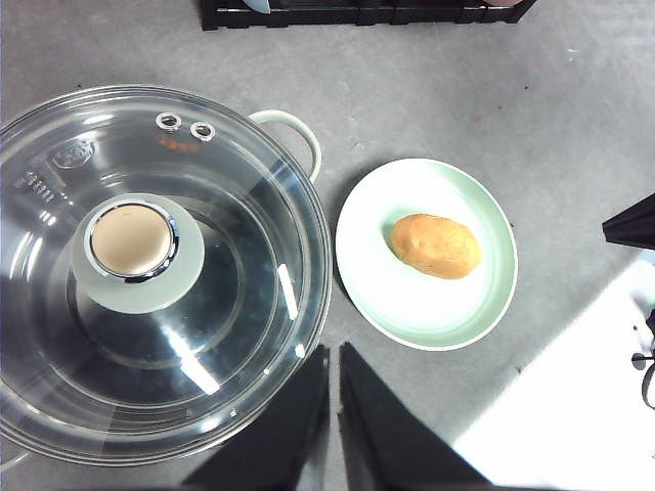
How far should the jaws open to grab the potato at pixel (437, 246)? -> I'd put it at 2.3 inches.
